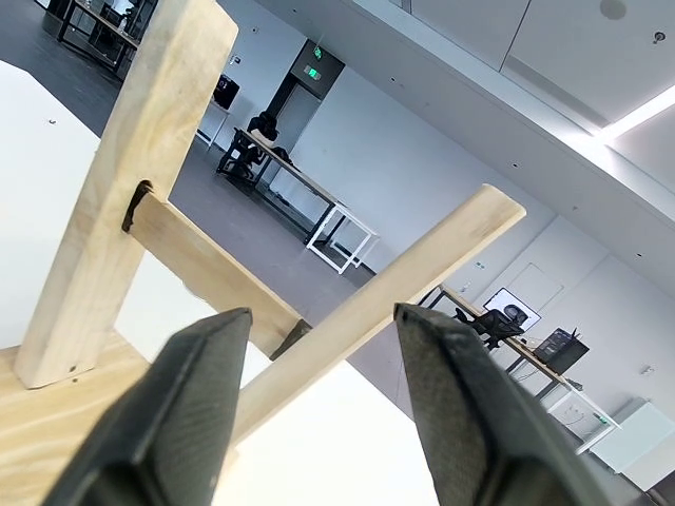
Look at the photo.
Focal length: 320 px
Please determine how far apart the surface at (143,151) and the surface at (584,478) are. Measure in cm.
=> approximately 19.9 centimetres
the depth at the surface at (143,151), in cm?
=> approximately 16.2 centimetres
How far off is the surface at (116,387) from the surface at (198,408), in cm?
=> approximately 20.4 centimetres
Kindly provide the distance between the surface at (450,351) and the surface at (117,355). Measure in cm.
=> approximately 25.9 centimetres
Which is nearer to the camera, would you say: the surface at (450,351) or the surface at (116,387)?
=> the surface at (450,351)
Depth to the surface at (198,408), please. Measure in cm.
=> approximately 6.5 centimetres
At what distance from the camera does the surface at (69,250) appear, in cm?
=> approximately 17.0 centimetres
